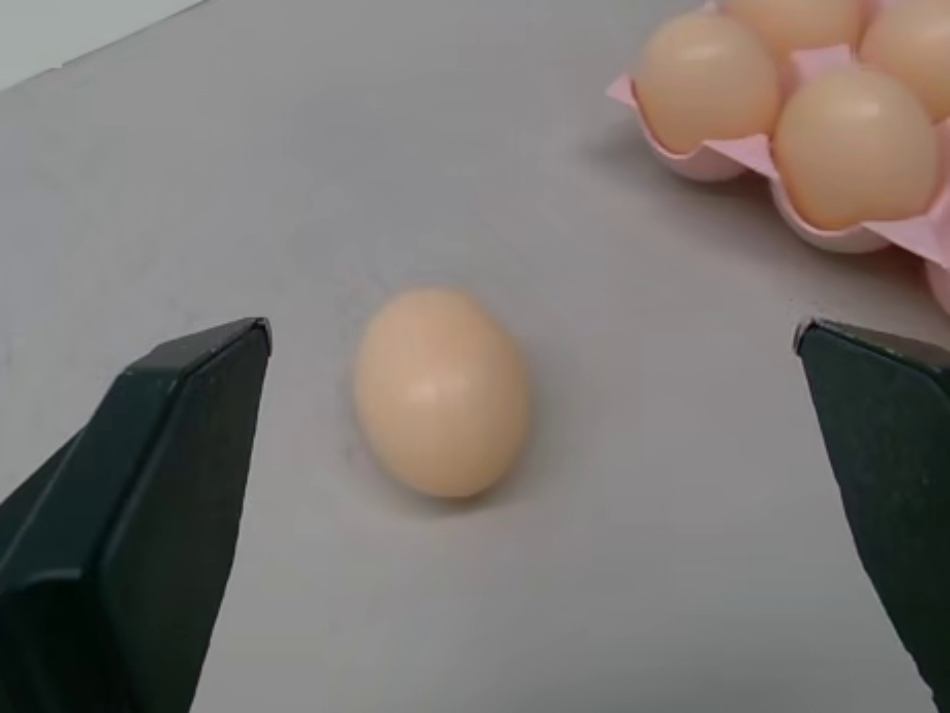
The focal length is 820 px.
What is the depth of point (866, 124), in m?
0.194
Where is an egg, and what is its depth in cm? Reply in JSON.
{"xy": [442, 390], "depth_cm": 16.2}
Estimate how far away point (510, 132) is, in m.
0.259
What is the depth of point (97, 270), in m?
0.228
